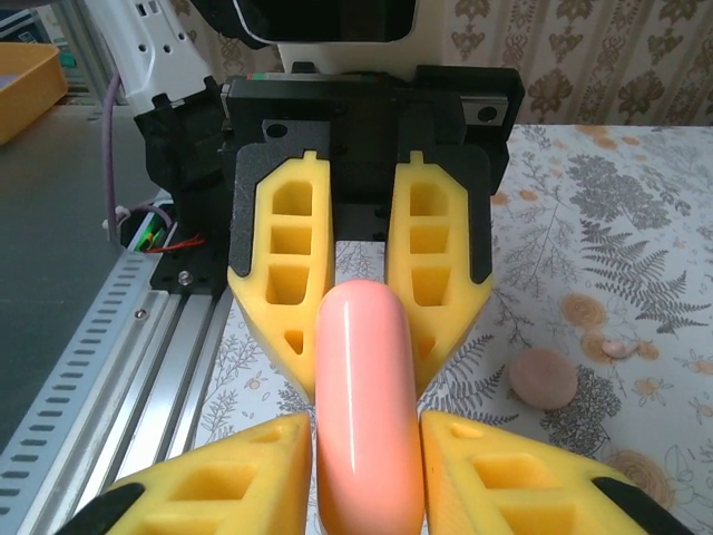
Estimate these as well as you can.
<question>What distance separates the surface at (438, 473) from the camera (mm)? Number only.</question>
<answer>74</answer>
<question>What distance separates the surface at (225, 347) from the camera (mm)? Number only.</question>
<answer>367</answer>
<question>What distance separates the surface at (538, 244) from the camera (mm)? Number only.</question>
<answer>456</answer>
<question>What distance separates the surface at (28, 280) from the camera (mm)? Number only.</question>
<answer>423</answer>
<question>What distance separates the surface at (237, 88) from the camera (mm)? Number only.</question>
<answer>131</answer>
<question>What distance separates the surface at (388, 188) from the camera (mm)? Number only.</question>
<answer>159</answer>
